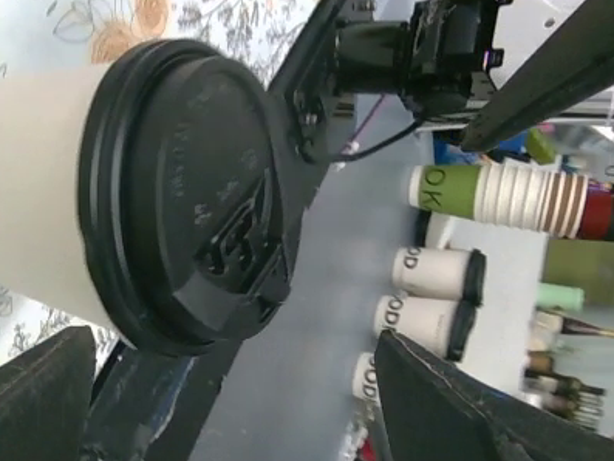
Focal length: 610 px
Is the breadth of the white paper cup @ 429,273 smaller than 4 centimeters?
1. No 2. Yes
1.
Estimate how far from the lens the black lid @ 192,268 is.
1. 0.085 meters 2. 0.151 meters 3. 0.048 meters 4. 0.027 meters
2.
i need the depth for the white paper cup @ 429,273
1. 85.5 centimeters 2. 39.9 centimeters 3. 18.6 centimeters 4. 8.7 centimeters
1.
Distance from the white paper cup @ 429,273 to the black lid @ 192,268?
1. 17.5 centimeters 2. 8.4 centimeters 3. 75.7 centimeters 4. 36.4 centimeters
3.
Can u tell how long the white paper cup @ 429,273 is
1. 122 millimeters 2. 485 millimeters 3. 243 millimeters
1.
